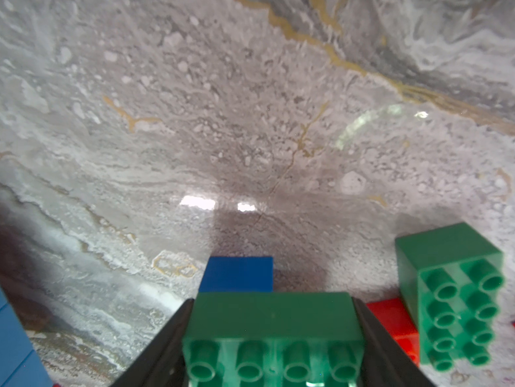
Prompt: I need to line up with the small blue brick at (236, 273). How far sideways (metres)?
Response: 0.016 m left

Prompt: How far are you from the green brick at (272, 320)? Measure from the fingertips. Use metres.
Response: 0.016 m

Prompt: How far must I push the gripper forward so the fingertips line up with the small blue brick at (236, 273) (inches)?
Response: 0.5 in

